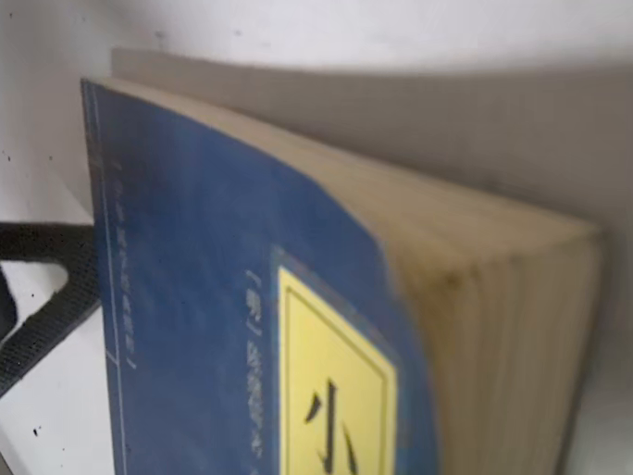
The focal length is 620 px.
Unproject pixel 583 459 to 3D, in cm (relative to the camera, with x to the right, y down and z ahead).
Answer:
(3.4, 2.7, 7.5)

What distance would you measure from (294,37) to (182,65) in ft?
0.115

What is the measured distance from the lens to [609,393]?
71 millimetres

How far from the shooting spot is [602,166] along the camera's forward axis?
6.7 centimetres

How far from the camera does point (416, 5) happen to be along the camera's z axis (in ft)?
0.267

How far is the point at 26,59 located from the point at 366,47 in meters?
0.145

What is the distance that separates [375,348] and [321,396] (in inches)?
0.61

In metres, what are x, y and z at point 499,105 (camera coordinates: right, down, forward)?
(0.022, -0.014, 0.075)

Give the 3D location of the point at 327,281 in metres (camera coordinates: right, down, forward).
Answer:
(0.002, 0.005, 0.078)

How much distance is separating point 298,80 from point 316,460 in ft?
0.179

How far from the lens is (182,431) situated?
12.8 cm

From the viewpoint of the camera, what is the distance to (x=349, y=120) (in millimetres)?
94

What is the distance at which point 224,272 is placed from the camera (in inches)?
4.05

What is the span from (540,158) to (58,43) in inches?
5.68

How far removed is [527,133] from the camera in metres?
0.073

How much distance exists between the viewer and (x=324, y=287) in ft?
0.258

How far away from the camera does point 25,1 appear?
0.191 m
